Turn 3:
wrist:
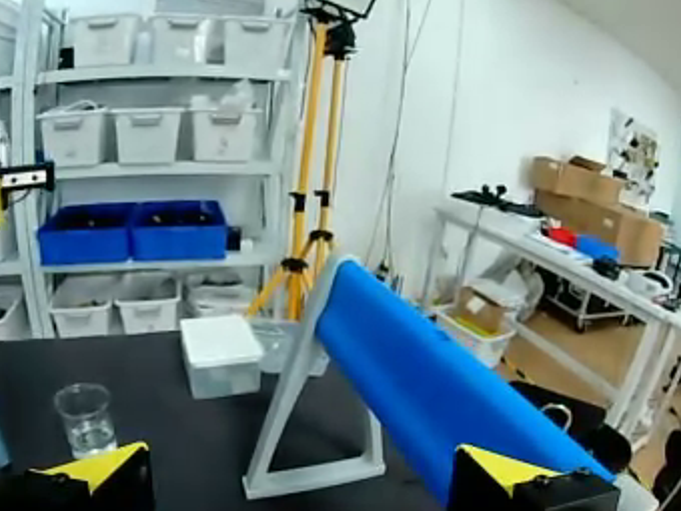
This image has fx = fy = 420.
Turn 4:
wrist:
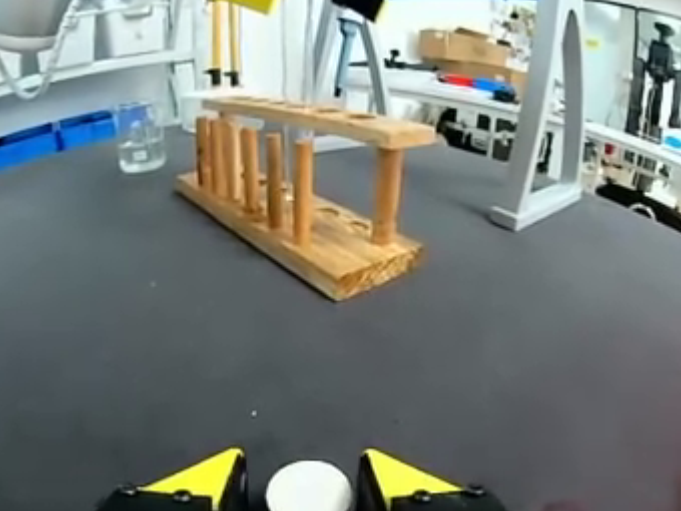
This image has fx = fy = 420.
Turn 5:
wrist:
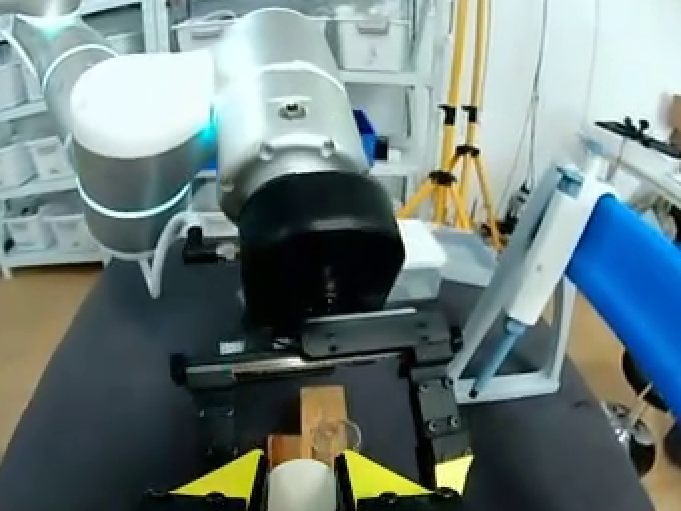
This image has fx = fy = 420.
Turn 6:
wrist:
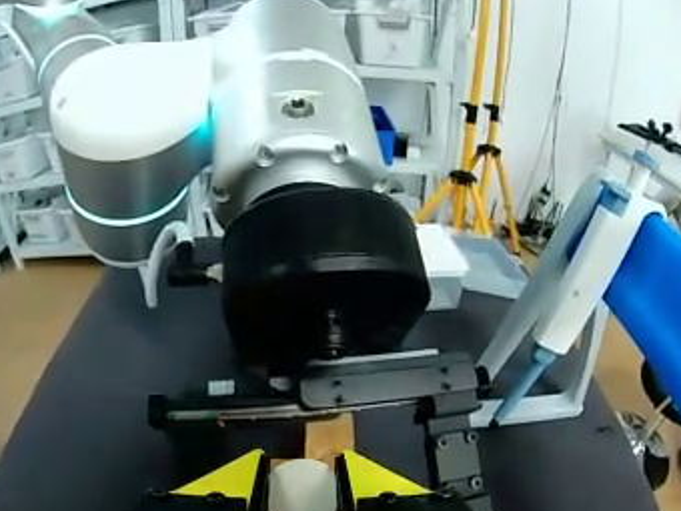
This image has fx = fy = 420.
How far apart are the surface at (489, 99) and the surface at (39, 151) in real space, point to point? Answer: 7.8 ft.
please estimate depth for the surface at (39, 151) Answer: 5.7 ft.
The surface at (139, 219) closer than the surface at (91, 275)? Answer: Yes.
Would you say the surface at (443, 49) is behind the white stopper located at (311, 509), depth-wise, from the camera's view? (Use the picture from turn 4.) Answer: Yes.
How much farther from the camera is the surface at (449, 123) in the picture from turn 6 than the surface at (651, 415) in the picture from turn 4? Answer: 5.2 ft.
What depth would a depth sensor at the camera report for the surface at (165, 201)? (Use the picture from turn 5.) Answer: 1.0 ft.
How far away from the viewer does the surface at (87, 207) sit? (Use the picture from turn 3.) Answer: 6.4 ft.
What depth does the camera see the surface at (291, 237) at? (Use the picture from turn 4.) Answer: 0.8 ft.
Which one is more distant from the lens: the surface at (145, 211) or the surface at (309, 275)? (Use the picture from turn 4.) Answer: The surface at (145, 211).
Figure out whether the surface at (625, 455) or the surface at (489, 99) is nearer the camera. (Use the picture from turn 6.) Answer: The surface at (625, 455).
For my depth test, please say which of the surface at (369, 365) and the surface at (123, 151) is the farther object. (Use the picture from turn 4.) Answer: The surface at (123, 151).
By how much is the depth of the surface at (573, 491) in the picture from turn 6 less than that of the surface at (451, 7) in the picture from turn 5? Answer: 4.0 ft.
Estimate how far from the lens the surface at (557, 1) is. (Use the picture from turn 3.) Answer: 9.2 ft.
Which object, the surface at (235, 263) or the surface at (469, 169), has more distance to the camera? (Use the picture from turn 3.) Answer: The surface at (469, 169).
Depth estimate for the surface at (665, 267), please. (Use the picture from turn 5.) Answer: 0.7 ft.
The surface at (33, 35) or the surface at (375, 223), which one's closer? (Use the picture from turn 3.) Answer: The surface at (33, 35).
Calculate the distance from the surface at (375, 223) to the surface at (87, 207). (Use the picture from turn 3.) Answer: 5.7 ft.
